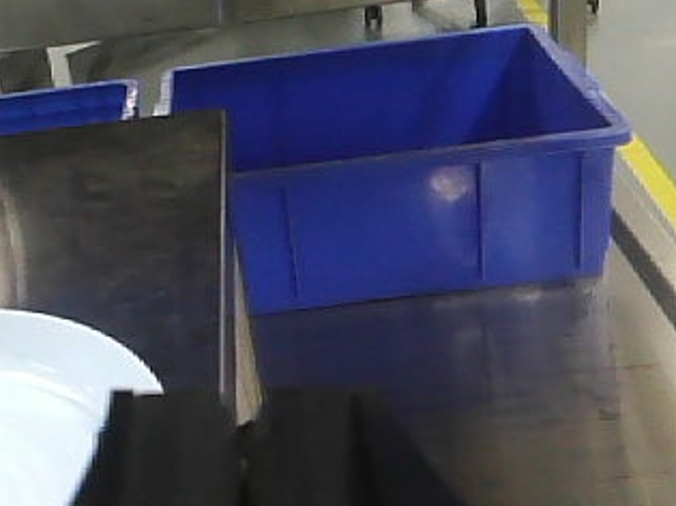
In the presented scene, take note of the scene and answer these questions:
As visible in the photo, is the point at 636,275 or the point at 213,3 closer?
the point at 213,3

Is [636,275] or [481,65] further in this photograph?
[481,65]

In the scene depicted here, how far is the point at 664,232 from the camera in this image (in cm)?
121.1

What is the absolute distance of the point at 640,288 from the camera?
114.6 cm

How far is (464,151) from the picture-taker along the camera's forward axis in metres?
1.076

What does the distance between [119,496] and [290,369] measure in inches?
39.20

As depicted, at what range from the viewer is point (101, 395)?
0.330 metres

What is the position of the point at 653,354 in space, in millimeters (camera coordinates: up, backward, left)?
(-93, -1045, -292)

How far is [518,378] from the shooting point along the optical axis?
3.393 feet

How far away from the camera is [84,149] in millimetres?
531

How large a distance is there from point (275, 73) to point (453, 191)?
0.298 meters

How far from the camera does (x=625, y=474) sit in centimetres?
90.9

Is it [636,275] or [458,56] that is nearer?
[636,275]

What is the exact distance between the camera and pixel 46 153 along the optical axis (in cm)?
53.4

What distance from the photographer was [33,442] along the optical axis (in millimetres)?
328

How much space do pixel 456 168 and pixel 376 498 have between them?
39.47 inches

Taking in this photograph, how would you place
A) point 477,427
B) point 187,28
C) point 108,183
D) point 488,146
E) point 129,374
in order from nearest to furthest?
point 129,374 → point 108,183 → point 187,28 → point 477,427 → point 488,146

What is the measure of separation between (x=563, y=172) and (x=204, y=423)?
1035 mm

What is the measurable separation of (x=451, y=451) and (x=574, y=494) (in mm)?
109

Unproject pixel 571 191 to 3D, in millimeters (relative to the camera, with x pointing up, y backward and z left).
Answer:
(64, -1122, -237)

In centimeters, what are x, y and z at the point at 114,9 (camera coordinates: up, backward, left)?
(12.4, -53.0, 11.3)

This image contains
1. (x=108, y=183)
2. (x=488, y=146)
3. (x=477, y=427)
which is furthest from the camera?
(x=488, y=146)

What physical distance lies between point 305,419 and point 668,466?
2.830 feet
